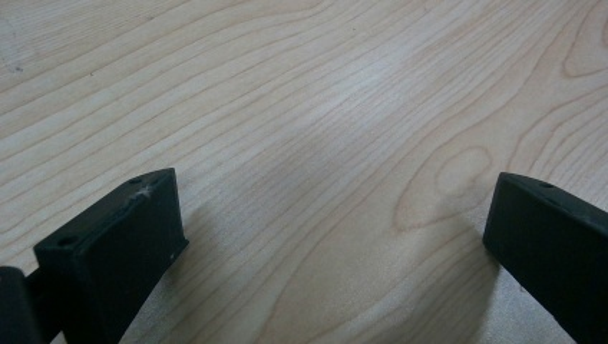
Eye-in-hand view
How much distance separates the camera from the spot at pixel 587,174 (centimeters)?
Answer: 10.5
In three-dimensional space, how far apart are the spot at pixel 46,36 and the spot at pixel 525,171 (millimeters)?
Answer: 196
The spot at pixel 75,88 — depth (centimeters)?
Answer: 12.0
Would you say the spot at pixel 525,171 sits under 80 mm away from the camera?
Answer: nope
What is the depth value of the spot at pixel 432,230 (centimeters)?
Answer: 9.7
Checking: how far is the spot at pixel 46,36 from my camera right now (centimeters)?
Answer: 13.2
